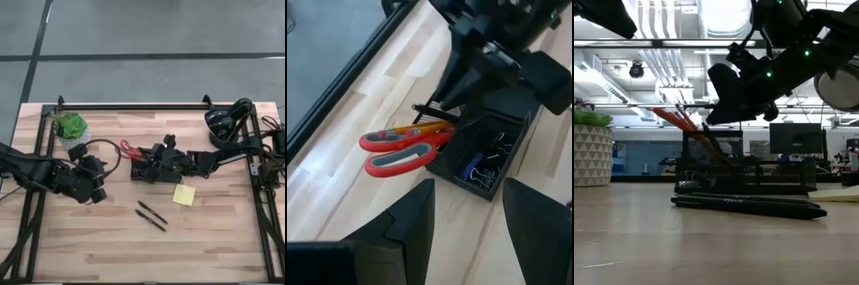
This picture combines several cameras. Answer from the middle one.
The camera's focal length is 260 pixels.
The tall cup at (463, 126) lies roughly 213 millimetres from the fingertips.
